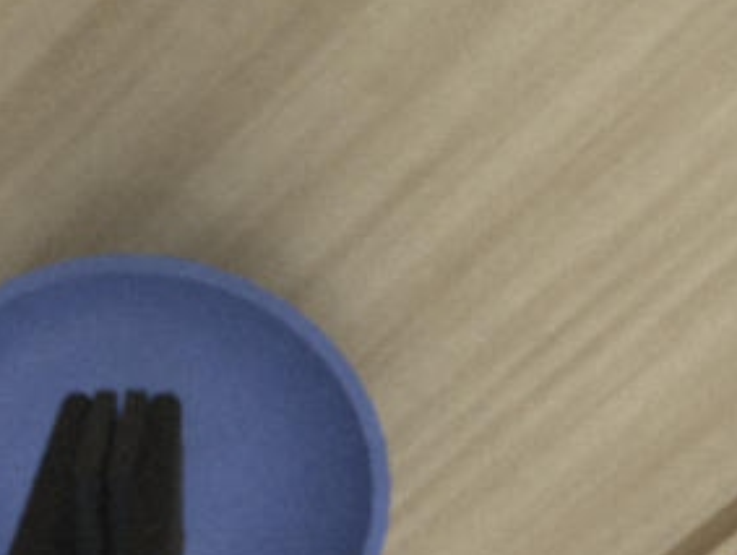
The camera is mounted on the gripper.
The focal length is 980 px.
Query: Where along the depth axis is the tray seen at (308,45), counting from the camera? [cm] Just the number.
Result: 17.2
Query: What distance separates the bowl seen at (246,428) from the camera? [cm] Just the number.
Result: 18.8
Query: How far is the tray seen at (308,45) located from the bowl seen at (246,428)? [cm] Just the number.
Result: 7.3
Query: Under 22 cm from the camera, the spot at (58,162)?
Result: yes
